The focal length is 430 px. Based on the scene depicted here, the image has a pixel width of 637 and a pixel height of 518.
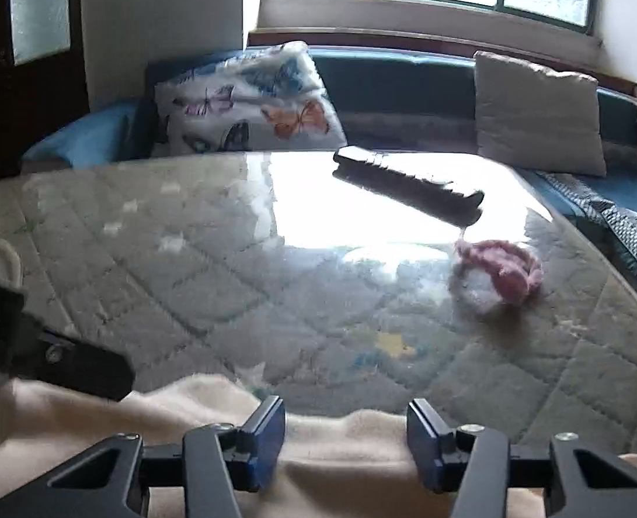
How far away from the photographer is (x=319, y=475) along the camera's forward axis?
12.3 centimetres

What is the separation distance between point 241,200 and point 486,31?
8.052 feet

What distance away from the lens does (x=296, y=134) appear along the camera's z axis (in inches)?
56.46

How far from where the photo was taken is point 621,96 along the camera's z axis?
164.3 cm

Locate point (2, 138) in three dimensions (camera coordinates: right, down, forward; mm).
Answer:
(-1882, -771, 2007)

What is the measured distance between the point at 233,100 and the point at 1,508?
1.526 m

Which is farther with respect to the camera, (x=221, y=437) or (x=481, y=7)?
(x=481, y=7)

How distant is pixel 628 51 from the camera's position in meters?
1.845

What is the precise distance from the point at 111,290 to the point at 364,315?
161 mm

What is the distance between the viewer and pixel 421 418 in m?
0.109

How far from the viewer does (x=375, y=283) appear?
265 mm

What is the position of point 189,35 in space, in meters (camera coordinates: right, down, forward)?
(-0.578, -1.000, 1.692)

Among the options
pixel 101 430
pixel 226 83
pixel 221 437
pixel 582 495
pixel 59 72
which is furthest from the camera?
pixel 59 72

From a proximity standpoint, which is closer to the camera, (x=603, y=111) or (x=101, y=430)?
(x=101, y=430)

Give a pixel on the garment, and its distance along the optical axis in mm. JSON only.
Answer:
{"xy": [345, 431], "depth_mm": 140}

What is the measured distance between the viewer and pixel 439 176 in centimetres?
38.9

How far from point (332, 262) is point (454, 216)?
0.131 m

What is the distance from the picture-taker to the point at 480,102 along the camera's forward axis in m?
1.620
